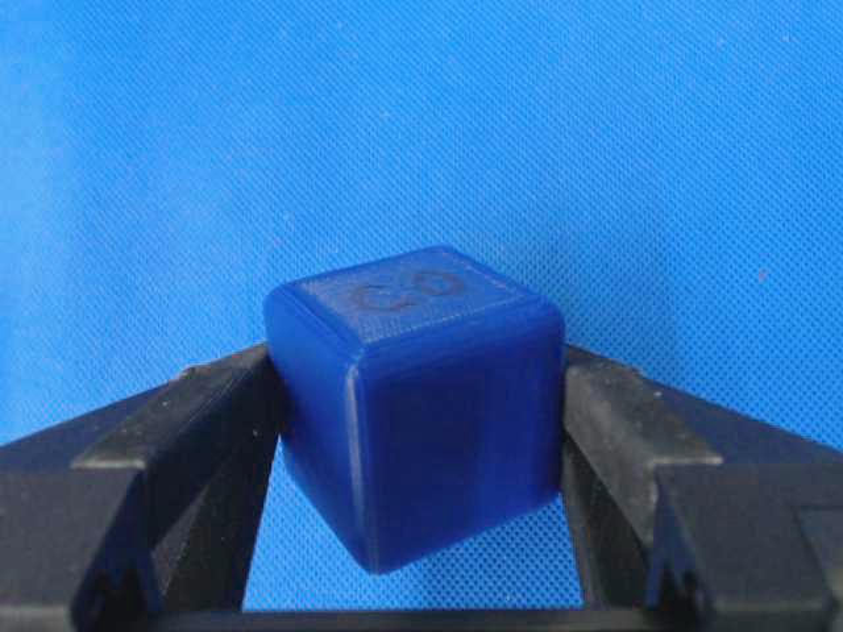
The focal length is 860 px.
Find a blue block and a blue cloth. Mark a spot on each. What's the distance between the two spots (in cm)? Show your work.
Blue block: pixel (415, 402), depth: about 11.8 cm
Blue cloth: pixel (592, 158), depth: about 19.7 cm
Difference in the image plane: about 6.4 cm
Depth difference = 19.7 - 11.8 = 7.9 cm
Total distance = sqrt(difference in the image plane^2 + depth difference^2) = sqrt(6.4^2 + 7.9^2) = 10.2 cm
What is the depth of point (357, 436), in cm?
11.6
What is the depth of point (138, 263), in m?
0.209
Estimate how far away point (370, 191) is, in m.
0.204
